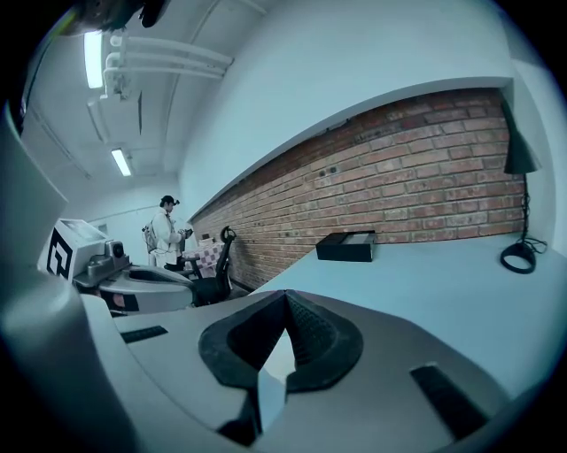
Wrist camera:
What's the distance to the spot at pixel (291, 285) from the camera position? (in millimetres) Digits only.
485

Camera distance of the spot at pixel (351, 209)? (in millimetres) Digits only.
689

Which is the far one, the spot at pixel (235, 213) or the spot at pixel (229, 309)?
spot at pixel (235, 213)

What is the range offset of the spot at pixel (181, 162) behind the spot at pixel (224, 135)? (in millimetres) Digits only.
1646

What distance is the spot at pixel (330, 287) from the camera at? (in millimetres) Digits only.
415

